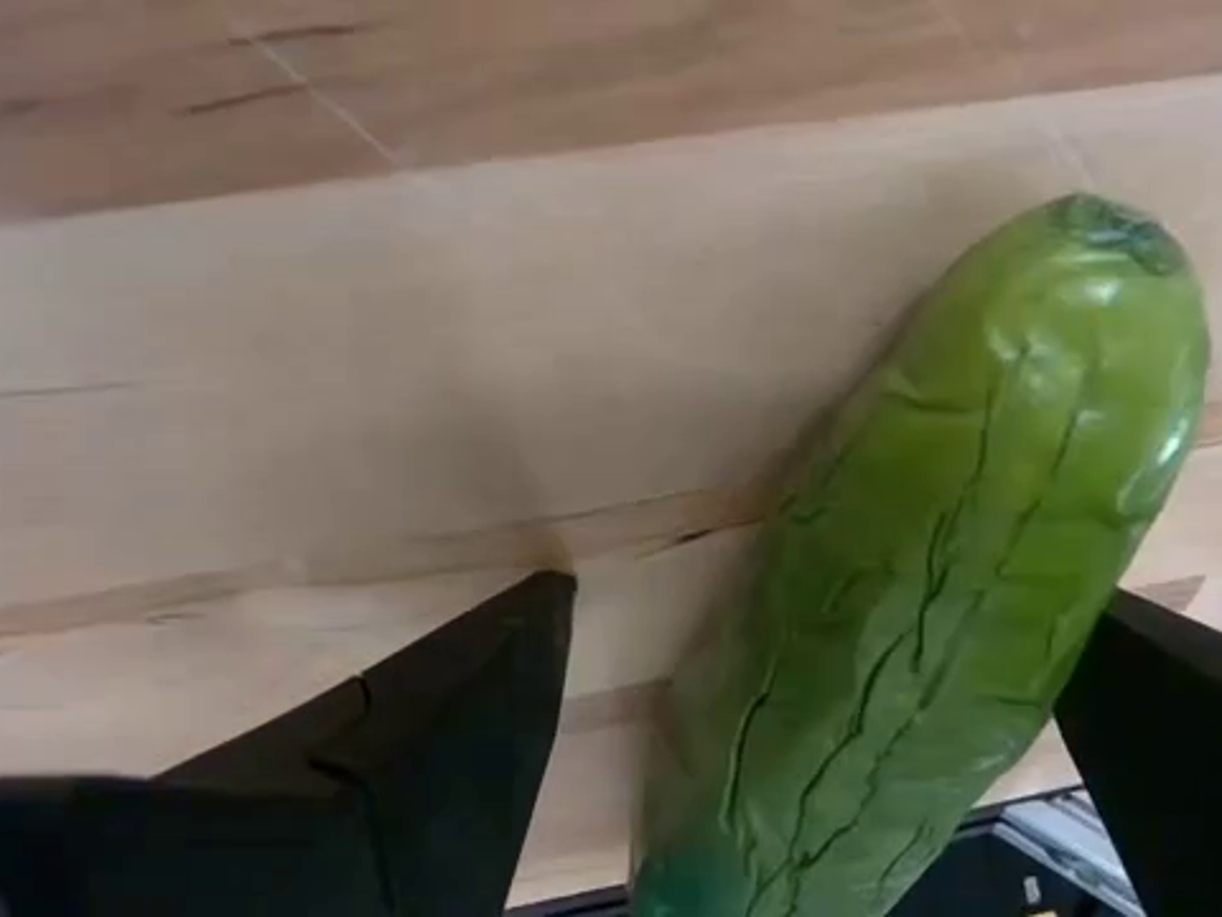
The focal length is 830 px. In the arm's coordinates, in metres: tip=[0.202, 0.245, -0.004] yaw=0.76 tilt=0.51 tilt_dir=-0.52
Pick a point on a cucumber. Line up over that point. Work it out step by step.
Cucumber: at (859, 701)
Going straight down, the gripper lands at: (811, 598)
Error right in the picture ≈ 0.000 m
Error up in the picture ≈ 0.010 m (measured in the arm's xy plane; from this camera angle, the point appears below the landing spot)
Picture right, in the arm's axes = (cos(yaw), sin(yaw)) = (cos(0.76), sin(0.76)) = (0.725, 0.689)
Picture up, in the arm's axes = (-sin(yaw), cos(yaw)) = (-0.689, 0.725)
Move = error right × picture right + error up × picture up = 0.000 × (0.725, 0.689) + 0.010 × (-0.689, 0.725) = (-0.007, 0.007) m
New position = tip + move = (0.202, 0.245) + (-0.007, 0.007) = (0.195, 0.252) m
Distance to move = √((-0.007)² + 0.007²) = 0.010 m
Lined up before moving (within 0.02 m)? 0.010 < 0.02, so yes
